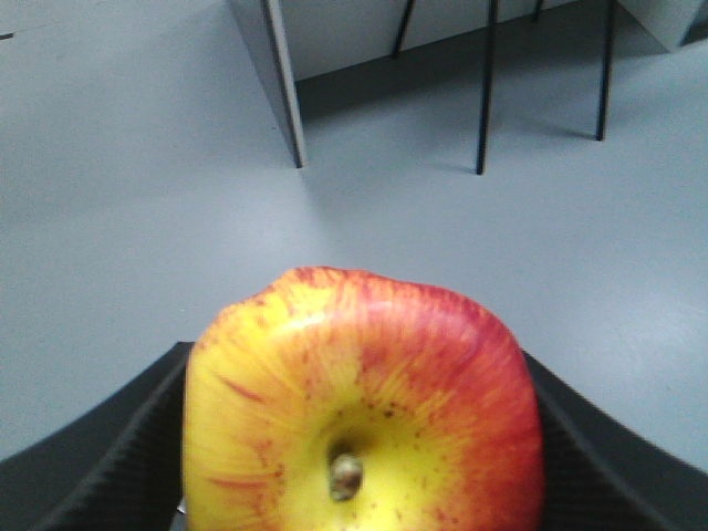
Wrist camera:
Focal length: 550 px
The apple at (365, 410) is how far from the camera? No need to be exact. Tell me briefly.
It's roughly 0.1 meters from the lens.
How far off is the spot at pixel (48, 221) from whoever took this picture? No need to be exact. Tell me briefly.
Estimated at 1.4 meters.
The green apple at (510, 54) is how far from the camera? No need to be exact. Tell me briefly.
I can't tell, because I don't see any green apple.
